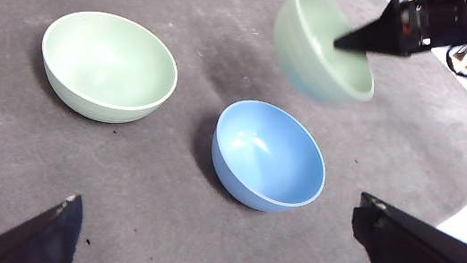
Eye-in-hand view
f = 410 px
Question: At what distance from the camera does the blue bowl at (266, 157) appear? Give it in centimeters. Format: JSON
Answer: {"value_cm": 50.2}

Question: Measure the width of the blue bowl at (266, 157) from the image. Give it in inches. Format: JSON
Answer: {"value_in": 5.2}

